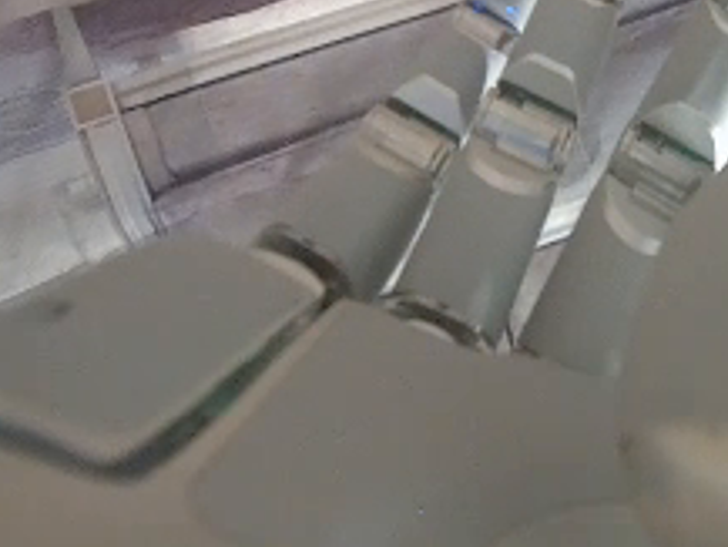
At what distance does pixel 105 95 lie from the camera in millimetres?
549

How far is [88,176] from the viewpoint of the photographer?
559 millimetres

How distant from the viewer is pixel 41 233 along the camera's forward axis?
0.572 metres

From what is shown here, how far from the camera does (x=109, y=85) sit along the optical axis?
0.548 meters

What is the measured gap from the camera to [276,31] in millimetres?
529

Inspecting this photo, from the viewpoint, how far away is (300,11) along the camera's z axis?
526mm

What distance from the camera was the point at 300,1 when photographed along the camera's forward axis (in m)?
0.524

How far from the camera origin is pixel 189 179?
1.808 feet

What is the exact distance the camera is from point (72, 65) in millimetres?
550
